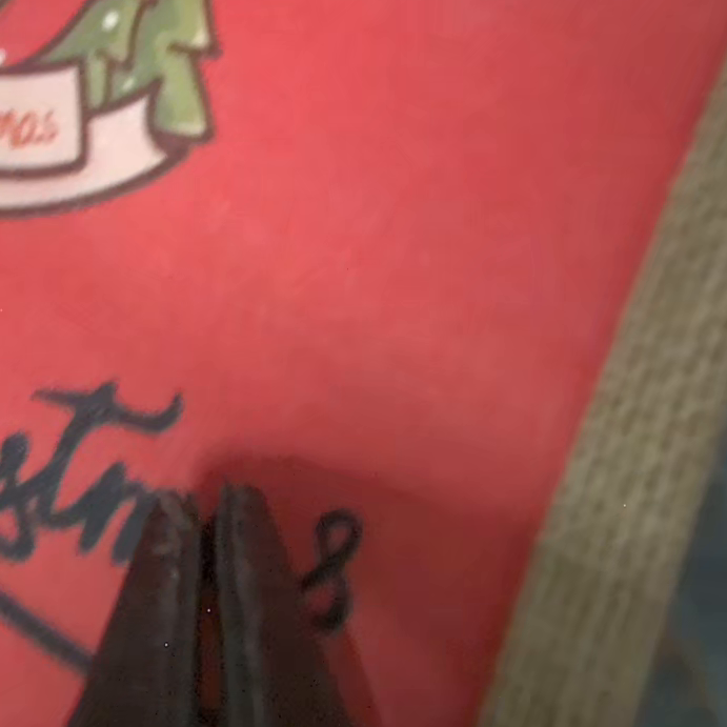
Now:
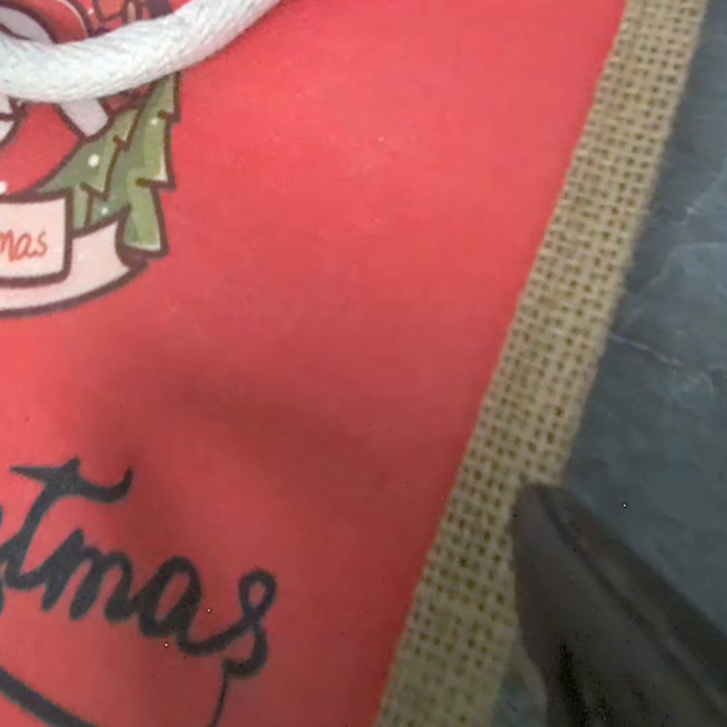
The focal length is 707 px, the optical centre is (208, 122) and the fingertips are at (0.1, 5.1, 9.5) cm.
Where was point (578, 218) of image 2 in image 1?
out of view
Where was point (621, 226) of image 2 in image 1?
out of view
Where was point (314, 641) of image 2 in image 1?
[410, 595]
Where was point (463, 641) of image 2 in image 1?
[601, 602]
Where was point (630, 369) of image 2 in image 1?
out of view
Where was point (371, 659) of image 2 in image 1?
[484, 617]
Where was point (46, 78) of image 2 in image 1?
out of view
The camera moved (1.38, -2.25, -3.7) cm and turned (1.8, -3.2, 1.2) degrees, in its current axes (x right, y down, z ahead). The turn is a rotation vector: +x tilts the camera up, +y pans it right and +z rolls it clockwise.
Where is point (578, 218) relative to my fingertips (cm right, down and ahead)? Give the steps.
Match in image 1: out of view, so can't triangulate
Estimated depth ≈ 13.3 cm
Right of the camera = (x - centre x) × depth / focal length = (578 - 208) × 13.3 / 707 = 7.0 cm
Down from the camera = (y - centre y) × depth / focal length = (218 - 122) × 13.3 / 707 = 1.8 cm
Offset = (right, down, depth) - fingertips = (7.0, 1.8, 13.3) - (0.1, 5.1, 9.5) = (6.9, -3.3, 3.8) cm
Between the fingers? no
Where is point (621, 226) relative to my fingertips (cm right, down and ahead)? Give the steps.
Match in image 1: out of view, so can't triangulate
Estimated depth ≈ 13.1 cm
Right of the camera = (x - centre x) × depth / focal length = (621 - 208) × 13.1 / 707 = 7.7 cm
Down from the camera = (y - centre y) × depth / focal length = (226 - 122) × 13.1 / 707 = 1.9 cm
Offset = (right, down, depth) - fingertips = (7.7, 1.9, 13.1) - (0.1, 5.1, 9.5) = (7.6, -3.2, 3.6) cm
Between the fingers? no
